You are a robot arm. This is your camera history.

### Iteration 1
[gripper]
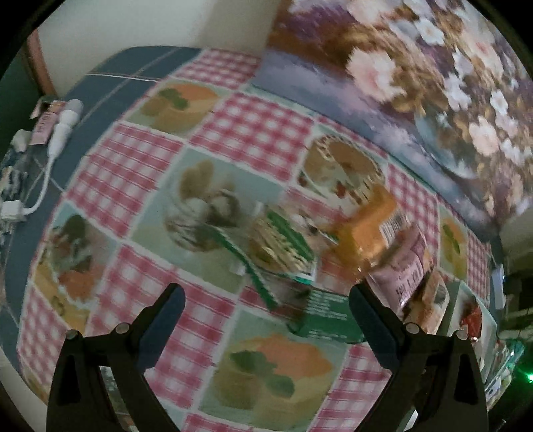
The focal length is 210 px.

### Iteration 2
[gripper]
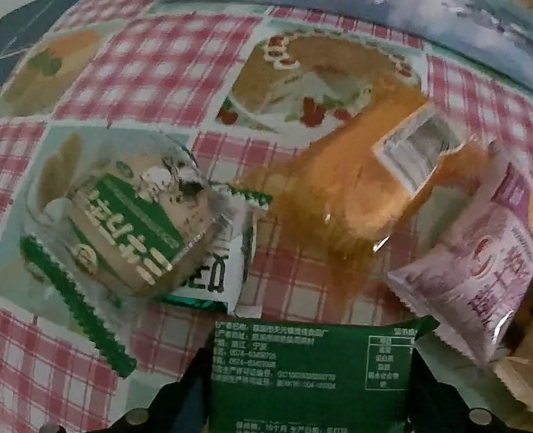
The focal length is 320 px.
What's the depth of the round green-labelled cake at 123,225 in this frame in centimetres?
9.6 cm
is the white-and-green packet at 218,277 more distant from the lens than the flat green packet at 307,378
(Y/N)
Y
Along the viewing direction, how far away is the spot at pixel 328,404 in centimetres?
8.6 cm
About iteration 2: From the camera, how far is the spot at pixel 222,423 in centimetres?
8.6 cm
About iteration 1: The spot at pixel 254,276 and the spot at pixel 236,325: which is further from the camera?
The spot at pixel 236,325
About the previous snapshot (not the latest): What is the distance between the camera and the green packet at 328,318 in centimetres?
14.8 cm
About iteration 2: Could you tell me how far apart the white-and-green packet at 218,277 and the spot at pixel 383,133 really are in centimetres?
7.9 cm
